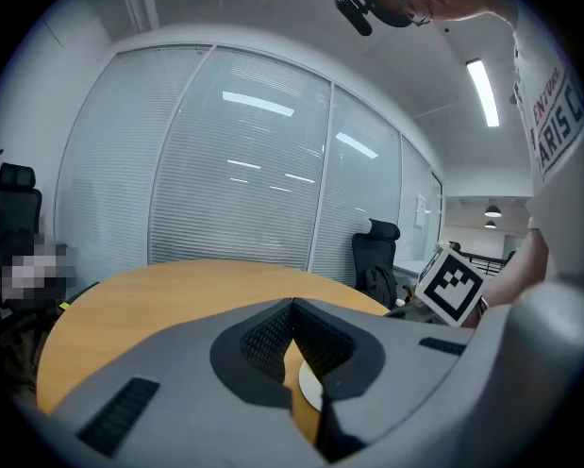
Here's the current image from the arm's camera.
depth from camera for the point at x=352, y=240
It's roughly 105.7 centimeters from the lens.
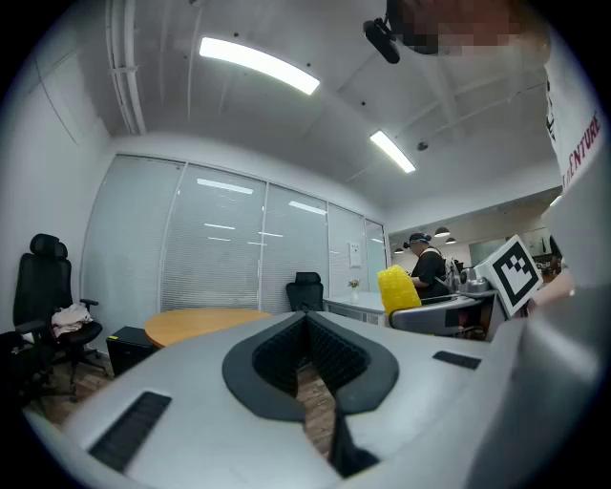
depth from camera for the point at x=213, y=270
It's roughly 135.2 centimeters from the lens.
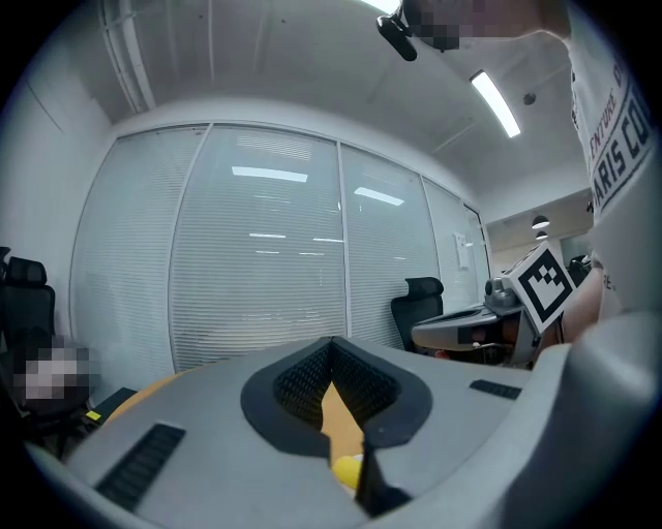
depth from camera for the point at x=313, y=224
It's roughly 97.8 centimeters from the lens.
